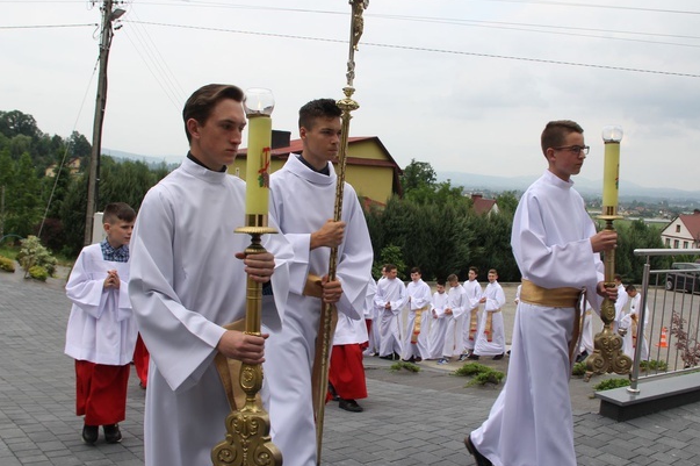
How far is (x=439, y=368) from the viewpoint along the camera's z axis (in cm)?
1347

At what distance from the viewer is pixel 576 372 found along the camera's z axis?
35.2ft

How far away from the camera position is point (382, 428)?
5.83 metres

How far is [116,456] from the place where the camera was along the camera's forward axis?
5.02 m

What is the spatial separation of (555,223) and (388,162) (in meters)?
39.2

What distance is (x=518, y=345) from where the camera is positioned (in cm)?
432

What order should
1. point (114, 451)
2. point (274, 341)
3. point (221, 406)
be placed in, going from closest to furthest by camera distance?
point (221, 406) < point (274, 341) < point (114, 451)

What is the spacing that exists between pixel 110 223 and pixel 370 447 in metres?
2.81

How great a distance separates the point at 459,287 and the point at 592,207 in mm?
11220

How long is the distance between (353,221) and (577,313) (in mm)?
1583

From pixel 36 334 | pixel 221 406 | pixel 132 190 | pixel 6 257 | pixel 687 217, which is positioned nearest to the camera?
pixel 221 406

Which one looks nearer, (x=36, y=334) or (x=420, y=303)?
(x=36, y=334)

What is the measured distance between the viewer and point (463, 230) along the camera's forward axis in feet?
116

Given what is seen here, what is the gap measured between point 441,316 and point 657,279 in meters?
10.9

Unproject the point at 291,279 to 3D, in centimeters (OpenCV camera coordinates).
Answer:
(-35, 28, 408)

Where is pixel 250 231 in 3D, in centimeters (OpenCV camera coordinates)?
(-35, 0, 239)

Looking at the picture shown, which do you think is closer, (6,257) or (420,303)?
(420,303)

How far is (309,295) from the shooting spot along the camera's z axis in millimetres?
4207

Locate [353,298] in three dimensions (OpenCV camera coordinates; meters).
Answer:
(0.02, 0.42, 4.39)

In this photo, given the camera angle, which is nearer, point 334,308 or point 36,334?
point 334,308

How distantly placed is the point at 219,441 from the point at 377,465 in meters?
2.13

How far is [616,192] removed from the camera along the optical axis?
3.69 m

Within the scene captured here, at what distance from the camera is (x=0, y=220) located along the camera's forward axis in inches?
1840
